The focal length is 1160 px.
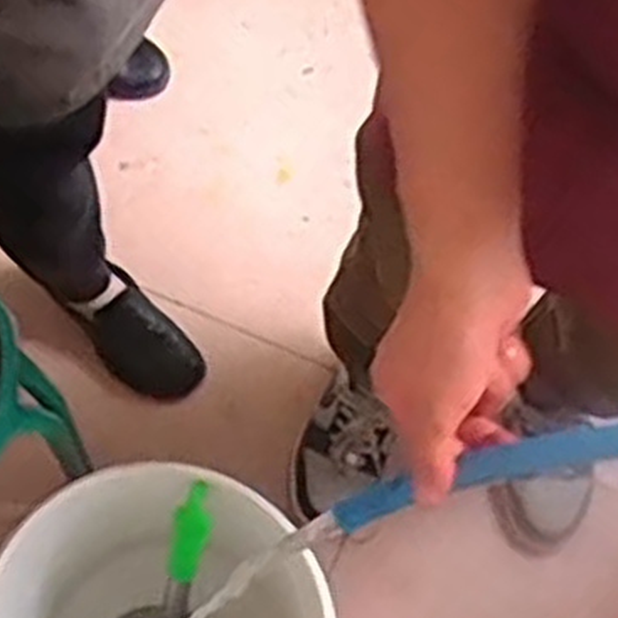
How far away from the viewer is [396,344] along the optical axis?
23.79 inches

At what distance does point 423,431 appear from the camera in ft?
1.962

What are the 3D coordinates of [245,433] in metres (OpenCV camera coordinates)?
(-0.078, 0.152, 1.398)

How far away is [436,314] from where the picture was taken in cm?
57.2

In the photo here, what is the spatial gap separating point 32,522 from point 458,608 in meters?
0.613

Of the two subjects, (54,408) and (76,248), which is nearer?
(54,408)

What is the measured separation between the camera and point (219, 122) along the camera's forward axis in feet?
4.939

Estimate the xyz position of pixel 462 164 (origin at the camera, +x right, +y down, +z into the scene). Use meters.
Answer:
(0.070, -0.067, 0.548)

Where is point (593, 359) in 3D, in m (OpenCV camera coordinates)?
(0.197, 0.036, 0.824)

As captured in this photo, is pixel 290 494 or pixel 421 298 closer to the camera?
pixel 421 298

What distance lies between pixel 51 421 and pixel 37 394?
0.027m

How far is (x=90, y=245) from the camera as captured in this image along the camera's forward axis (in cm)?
124.5

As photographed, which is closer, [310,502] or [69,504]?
[69,504]

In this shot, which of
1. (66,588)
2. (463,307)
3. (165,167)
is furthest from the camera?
(165,167)

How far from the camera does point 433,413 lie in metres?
0.591

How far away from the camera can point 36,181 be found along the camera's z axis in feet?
3.546

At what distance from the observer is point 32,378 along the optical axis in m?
0.945

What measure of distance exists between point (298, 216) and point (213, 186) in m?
0.121

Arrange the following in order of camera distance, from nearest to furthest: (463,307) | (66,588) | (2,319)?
(463,307) → (2,319) → (66,588)

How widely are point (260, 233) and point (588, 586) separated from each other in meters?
0.586

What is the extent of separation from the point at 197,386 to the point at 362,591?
313mm

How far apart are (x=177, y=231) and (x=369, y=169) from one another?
1.826 ft

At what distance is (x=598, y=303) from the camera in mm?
795
